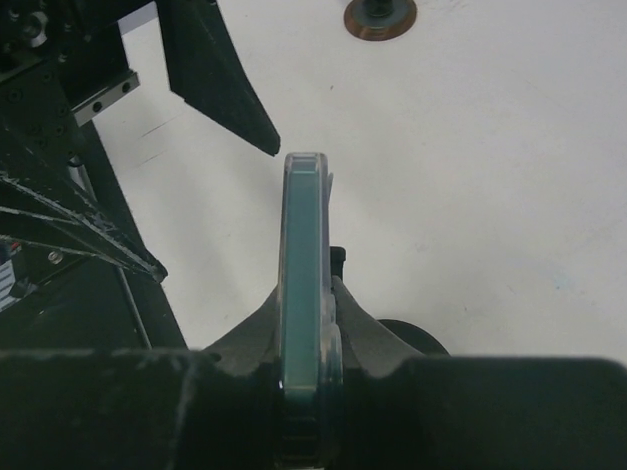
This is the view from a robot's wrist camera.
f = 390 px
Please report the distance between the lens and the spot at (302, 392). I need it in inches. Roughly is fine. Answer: It's about 3 inches away.
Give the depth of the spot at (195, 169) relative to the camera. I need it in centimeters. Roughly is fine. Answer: Approximately 44 centimeters.
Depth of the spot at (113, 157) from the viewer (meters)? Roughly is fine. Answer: Somewhere near 0.47 meters.
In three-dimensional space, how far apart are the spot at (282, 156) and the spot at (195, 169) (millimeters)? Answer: Close to 101 millimeters.
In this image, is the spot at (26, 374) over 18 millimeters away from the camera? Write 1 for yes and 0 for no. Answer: 1
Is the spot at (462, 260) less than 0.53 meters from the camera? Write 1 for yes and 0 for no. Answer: 1
